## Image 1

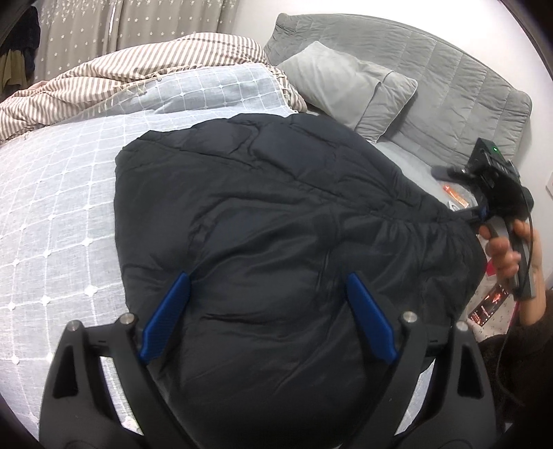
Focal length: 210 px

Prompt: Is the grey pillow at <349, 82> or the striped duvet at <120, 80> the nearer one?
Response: The striped duvet

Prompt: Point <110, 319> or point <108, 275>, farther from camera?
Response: Point <108, 275>

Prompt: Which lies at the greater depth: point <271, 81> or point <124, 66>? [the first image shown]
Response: Point <271, 81>

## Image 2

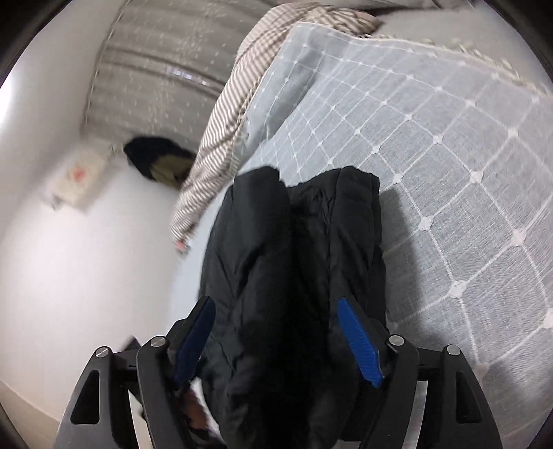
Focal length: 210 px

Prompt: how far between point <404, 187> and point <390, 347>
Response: ~0.195 m

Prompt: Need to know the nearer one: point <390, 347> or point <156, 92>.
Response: Point <390, 347>

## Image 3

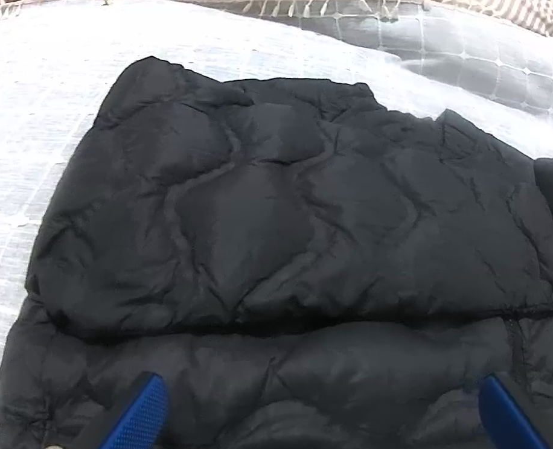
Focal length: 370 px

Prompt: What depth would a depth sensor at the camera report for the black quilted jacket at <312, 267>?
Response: ~0.174 m

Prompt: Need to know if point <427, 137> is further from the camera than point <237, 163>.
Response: Yes

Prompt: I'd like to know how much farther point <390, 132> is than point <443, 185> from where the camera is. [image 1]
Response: ~0.171 m

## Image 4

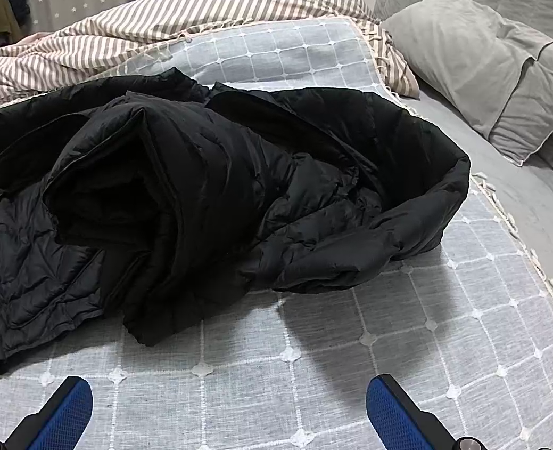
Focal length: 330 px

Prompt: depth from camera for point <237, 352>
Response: ~0.260 m

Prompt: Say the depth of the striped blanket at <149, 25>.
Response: ~0.719 m

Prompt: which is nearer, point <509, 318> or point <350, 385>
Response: Point <350, 385>

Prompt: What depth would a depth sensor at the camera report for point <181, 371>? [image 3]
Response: ~0.142 m

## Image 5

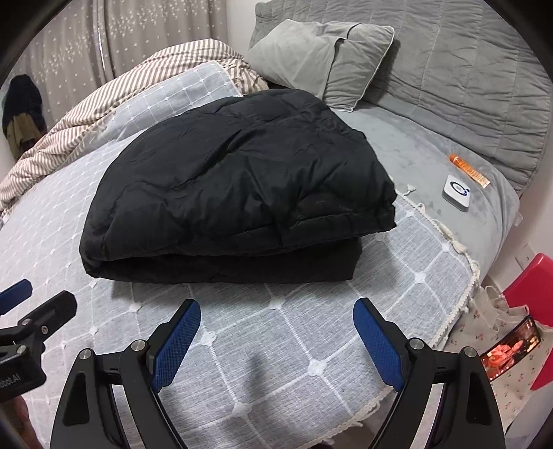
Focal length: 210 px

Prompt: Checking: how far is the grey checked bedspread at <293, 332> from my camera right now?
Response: ~0.172 m

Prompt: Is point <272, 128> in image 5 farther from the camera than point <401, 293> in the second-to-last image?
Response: No

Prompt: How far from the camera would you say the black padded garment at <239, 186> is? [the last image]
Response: ~0.136 m

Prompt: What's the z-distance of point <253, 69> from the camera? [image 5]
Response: ~0.690 m

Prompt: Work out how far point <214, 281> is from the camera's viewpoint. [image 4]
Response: ~0.280 m

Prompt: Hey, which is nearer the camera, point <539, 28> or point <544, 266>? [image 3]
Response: Point <544, 266>

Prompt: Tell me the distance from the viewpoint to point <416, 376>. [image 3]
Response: ~0.160 m

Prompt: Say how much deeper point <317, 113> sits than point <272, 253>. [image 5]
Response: ~0.026 m

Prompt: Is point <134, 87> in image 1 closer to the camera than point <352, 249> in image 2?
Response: No

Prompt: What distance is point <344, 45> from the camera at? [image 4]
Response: ~0.762 m

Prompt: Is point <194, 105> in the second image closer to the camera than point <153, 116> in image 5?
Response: No

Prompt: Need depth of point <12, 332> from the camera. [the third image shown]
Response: ~0.147 m

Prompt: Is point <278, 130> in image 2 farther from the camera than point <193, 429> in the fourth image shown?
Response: Yes

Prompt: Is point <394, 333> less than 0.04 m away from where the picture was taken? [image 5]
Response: No

